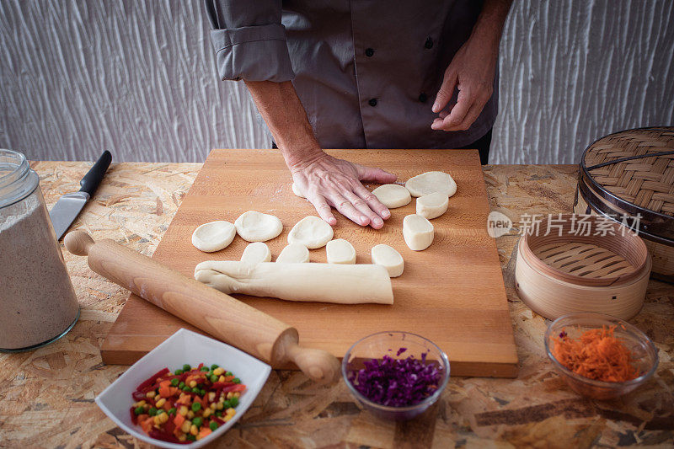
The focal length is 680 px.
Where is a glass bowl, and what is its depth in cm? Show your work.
Position in the image: (620, 333)
Endpoints: (545, 333), (655, 371)
Size in pixels = √((655 − 545)² + (371 − 333)²) = 116 px
Real size ≈ 14.7 cm
Depth = focal length × real size ÷ size in pixels = 680 × 14.7 ÷ 116 = 86.2 cm
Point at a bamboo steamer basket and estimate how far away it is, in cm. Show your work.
Position in the image: (582, 268)
Endpoints: (516, 264), (649, 271)
Size in pixels = √((649 − 516)² + (271 − 264)²) = 133 px
Real size ≈ 18.7 cm
Depth = focal length × real size ÷ size in pixels = 680 × 18.7 ÷ 133 = 95.6 cm
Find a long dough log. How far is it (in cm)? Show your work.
Position in the image: (299, 280)
Endpoints: (195, 274), (392, 289)
Size in pixels = √((392 − 195)² + (289 − 274)²) = 198 px
Real size ≈ 28.2 cm
Depth = focal length × real size ÷ size in pixels = 680 × 28.2 ÷ 198 = 96.8 cm
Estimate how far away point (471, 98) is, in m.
1.21
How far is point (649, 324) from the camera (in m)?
0.94
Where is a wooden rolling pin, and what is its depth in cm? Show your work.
Position in the image: (203, 307)
Endpoints: (66, 236), (337, 375)
Size in pixels = √((337 − 66)² + (375 − 236)²) = 305 px
Real size ≈ 40.9 cm
Depth = focal length × real size ÷ size in pixels = 680 × 40.9 ÷ 305 = 91.2 cm
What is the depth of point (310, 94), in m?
1.36
